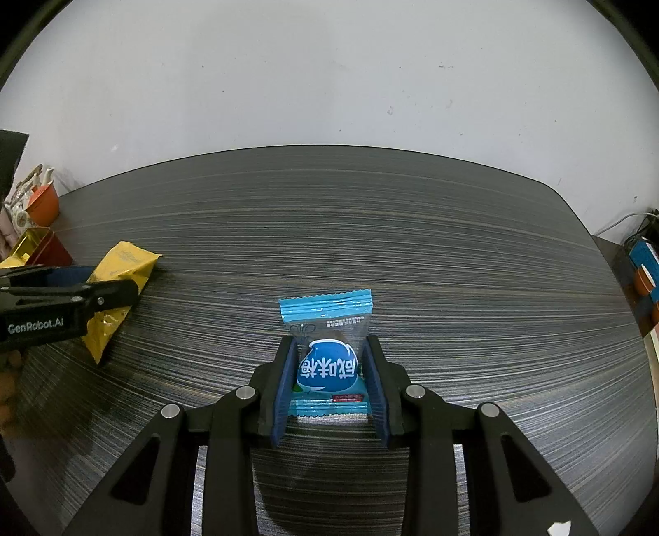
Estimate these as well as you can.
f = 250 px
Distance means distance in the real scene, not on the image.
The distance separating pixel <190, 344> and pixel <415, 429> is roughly 130mm.
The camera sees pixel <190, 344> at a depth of 134mm.
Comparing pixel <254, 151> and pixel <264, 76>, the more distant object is pixel <254, 151>.
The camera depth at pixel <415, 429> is 65mm.
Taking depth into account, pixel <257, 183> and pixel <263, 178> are 12mm apart.
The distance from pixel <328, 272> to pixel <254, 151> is 250mm.
